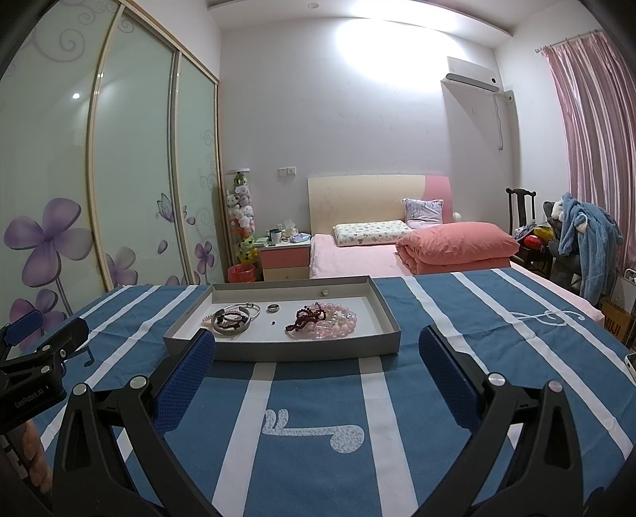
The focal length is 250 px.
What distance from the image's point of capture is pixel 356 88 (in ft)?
6.799

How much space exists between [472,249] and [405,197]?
1.246m

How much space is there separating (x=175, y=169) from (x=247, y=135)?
3.370 feet

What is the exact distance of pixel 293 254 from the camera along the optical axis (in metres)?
2.152

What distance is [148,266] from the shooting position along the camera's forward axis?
120.8 centimetres

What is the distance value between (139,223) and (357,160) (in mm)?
1984

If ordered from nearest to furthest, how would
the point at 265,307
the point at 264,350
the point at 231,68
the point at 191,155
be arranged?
the point at 264,350, the point at 265,307, the point at 191,155, the point at 231,68

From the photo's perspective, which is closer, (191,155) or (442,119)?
(191,155)

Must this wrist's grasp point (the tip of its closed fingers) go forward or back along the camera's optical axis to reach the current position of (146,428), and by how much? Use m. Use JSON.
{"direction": "back", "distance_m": 0.091}

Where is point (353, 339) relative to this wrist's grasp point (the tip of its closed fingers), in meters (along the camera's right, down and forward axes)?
(0.042, 0.062, 0.154)

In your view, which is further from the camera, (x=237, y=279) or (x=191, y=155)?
(x=237, y=279)

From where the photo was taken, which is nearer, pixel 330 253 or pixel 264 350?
pixel 264 350

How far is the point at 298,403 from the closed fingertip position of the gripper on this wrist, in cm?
15.5

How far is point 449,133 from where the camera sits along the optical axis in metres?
2.170

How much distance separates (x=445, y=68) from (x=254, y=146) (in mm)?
2349

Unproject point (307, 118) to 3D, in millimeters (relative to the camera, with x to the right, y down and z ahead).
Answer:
(-101, -1388, 2170)

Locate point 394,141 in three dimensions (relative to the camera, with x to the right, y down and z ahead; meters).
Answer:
(0.782, -1.191, 2.224)

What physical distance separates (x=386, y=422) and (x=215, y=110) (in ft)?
9.011

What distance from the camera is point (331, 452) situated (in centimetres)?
16.5

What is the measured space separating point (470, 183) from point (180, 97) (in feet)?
9.774

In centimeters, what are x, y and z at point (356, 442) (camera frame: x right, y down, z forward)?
(3.5, 16.6, 17.4)

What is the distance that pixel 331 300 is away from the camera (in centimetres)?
46.3

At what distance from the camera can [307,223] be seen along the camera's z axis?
2444 mm

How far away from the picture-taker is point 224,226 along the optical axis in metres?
2.378

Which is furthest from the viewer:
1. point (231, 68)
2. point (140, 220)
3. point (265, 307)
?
point (231, 68)

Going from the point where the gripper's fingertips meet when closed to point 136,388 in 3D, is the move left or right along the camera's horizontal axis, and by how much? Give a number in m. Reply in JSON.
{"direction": "left", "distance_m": 0.057}

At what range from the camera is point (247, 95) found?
2.082 meters
